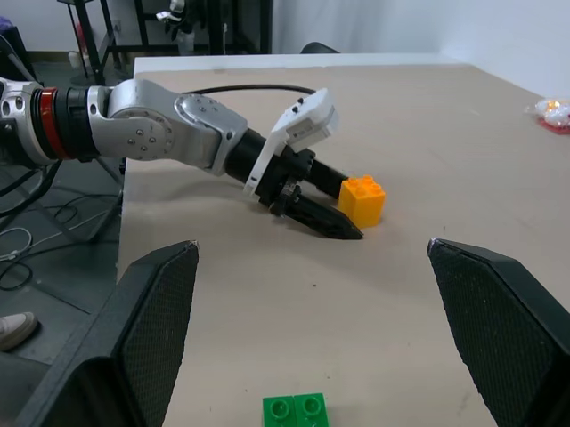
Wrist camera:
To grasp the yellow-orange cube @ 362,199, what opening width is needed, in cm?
Approx. 4.2 cm.
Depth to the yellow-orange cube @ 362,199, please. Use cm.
Approx. 31.8 cm.
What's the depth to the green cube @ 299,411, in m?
Approx. 0.173 m.
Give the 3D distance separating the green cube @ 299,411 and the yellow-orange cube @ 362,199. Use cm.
Approx. 19.3 cm.
